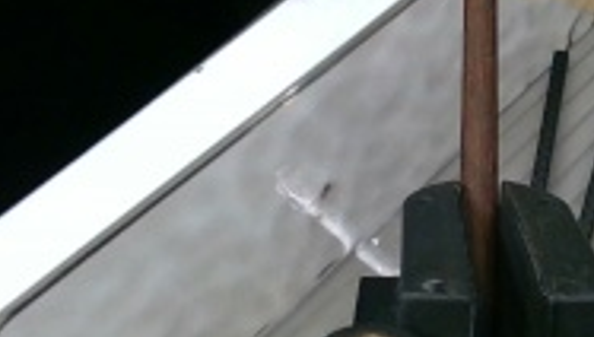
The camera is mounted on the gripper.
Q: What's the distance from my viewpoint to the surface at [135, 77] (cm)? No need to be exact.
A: 43 cm
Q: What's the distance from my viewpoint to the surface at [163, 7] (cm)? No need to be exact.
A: 44 cm
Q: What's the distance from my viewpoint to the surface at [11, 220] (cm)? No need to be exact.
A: 32 cm
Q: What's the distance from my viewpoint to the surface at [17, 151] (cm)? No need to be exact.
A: 38 cm
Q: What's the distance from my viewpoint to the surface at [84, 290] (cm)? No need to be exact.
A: 18 cm
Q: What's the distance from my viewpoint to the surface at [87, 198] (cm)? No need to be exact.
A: 31 cm
